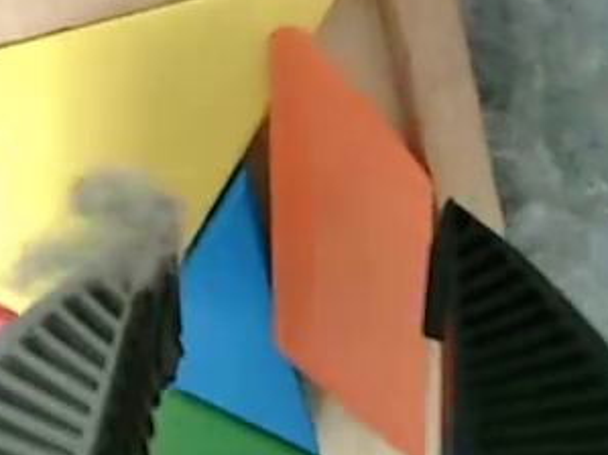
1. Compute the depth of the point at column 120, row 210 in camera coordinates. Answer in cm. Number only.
12.8
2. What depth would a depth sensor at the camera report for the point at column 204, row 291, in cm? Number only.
13.3
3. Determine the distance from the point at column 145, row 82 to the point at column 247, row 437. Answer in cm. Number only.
5.5
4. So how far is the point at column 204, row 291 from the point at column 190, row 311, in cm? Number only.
0.4
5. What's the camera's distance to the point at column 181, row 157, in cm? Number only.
12.7
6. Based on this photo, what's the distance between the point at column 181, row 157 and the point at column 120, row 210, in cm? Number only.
1.1
